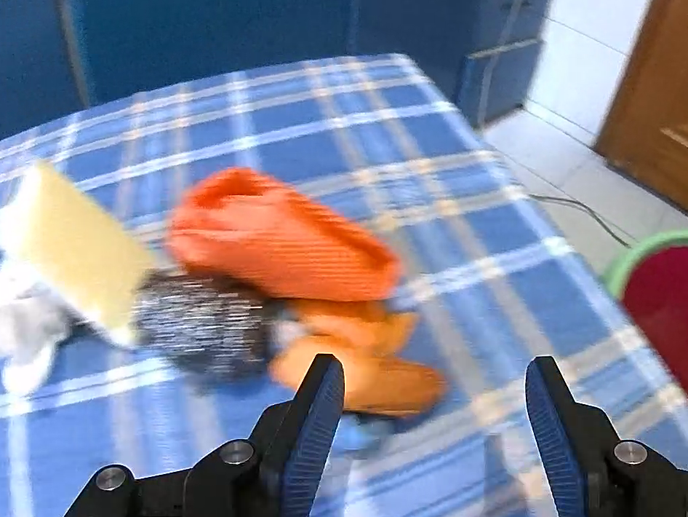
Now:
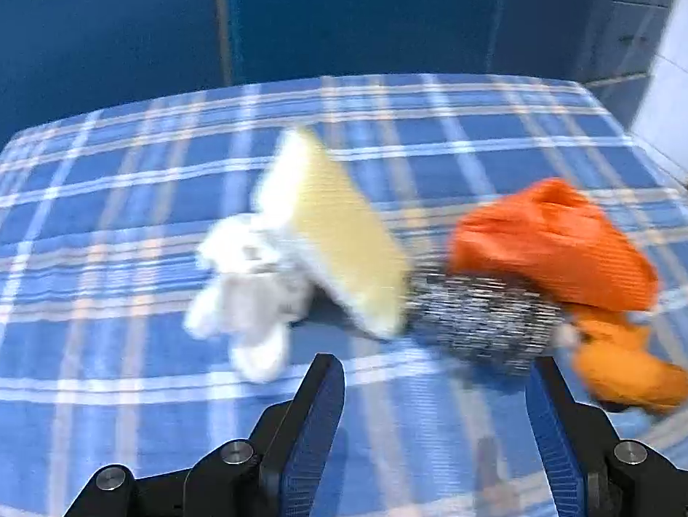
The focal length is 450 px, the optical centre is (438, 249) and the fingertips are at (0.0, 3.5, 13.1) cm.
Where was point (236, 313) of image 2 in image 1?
out of view
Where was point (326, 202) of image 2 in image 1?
[53, 228]
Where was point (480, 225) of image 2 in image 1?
[178, 229]
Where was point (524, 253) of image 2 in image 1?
[204, 253]
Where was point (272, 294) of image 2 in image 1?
[29, 318]
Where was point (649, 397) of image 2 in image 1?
[363, 403]
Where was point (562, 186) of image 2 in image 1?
[245, 175]
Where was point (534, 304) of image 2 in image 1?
[225, 305]
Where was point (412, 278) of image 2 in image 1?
[138, 289]
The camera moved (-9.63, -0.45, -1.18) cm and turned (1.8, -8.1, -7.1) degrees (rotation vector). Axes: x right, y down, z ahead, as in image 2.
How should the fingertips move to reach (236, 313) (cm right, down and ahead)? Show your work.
In image 1: out of view, so can't triangulate
Estimated depth ≈ 15.3 cm
Right of the camera ≈ -7.5 cm
Down from the camera ≈ 2.4 cm
From the fingertips = (right, down, depth) - fingertips = (-7.5, 2.4, 15.3) - (0.0, 3.5, 13.1) = (-7.5, -1.1, 2.2) cm
Would the fingertips close on that exact spot? no
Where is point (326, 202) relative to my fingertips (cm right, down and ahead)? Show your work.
In image 1: (53, 228)
Lens distortion: too large to triangulate
Estimated depth ≈ 16.8 cm
Right of the camera = (x - centre x) · depth / focal length = (326 - 438) · 16.8 / 450 = -4.2 cm
Down from the camera = (y - centre y) · depth / focal length = (202 - 249) · 16.8 / 450 = -1.8 cm
From the fingertips = (right, down, depth) - fingertips = (-4.2, -1.8, 16.8) - (0.0, 3.5, 13.1) = (-4.2, -5.3, 3.7) cm
Would the fingertips close on that exact spot? no
